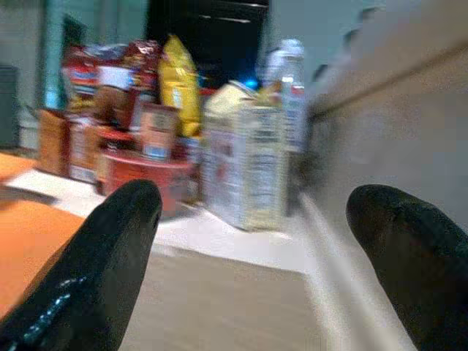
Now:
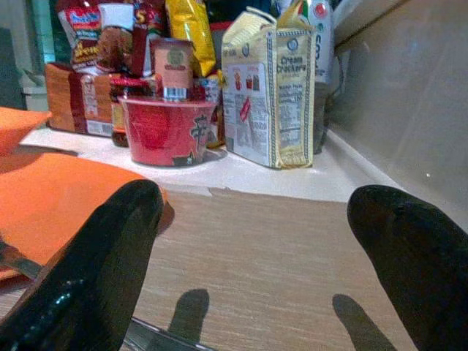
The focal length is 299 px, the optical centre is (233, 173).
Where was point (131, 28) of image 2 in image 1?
[125, 88]
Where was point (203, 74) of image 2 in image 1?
[187, 134]
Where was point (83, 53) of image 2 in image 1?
[78, 104]
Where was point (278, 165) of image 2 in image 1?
[247, 227]
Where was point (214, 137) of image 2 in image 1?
[193, 192]
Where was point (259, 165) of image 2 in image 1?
[230, 225]
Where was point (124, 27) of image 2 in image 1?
[119, 87]
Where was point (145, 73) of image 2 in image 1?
[134, 128]
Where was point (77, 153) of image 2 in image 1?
[55, 200]
